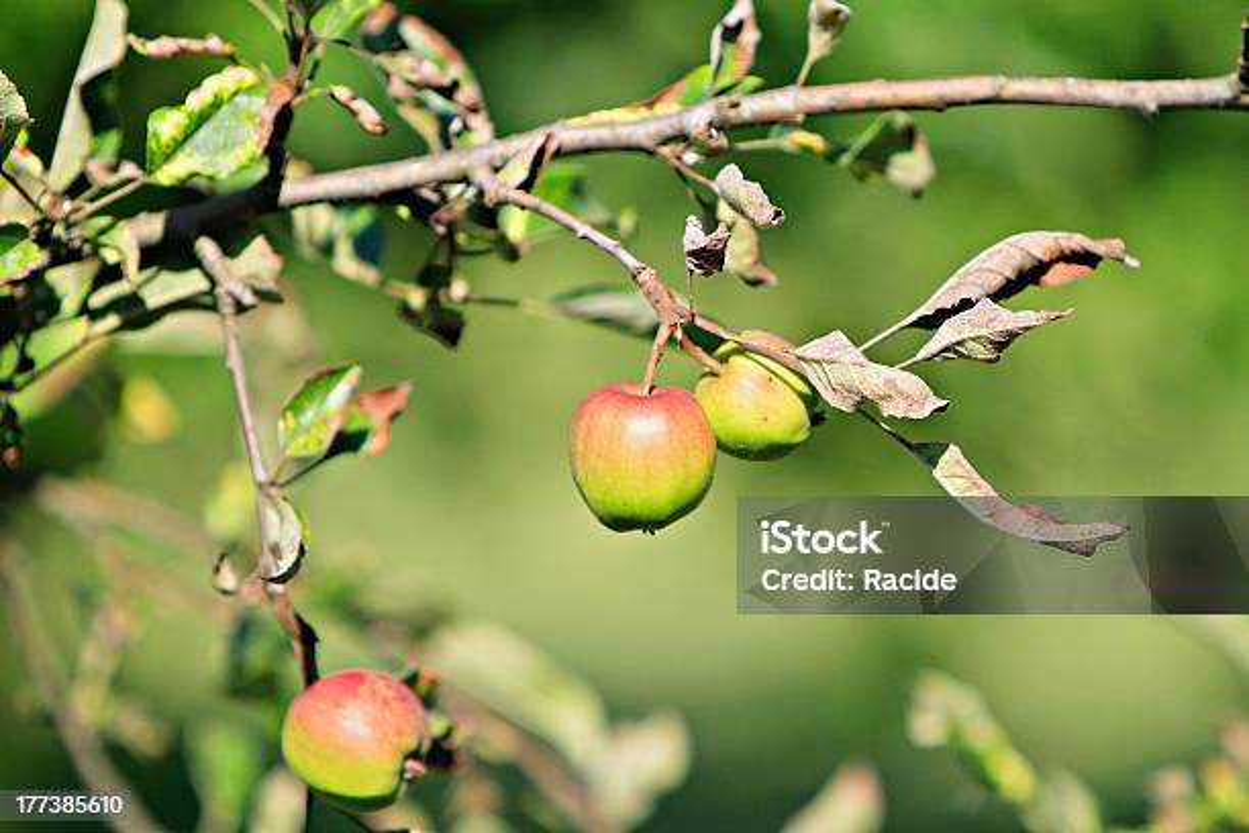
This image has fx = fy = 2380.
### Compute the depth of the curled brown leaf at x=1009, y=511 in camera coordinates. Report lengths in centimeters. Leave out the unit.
90.4

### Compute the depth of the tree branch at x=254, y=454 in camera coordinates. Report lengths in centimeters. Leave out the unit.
97.5

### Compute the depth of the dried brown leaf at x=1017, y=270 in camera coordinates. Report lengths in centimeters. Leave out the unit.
91.0

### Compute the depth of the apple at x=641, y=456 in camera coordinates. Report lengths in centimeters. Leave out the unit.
93.7

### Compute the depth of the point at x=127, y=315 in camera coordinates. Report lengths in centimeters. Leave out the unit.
105.7

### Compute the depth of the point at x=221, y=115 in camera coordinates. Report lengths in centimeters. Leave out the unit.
99.8

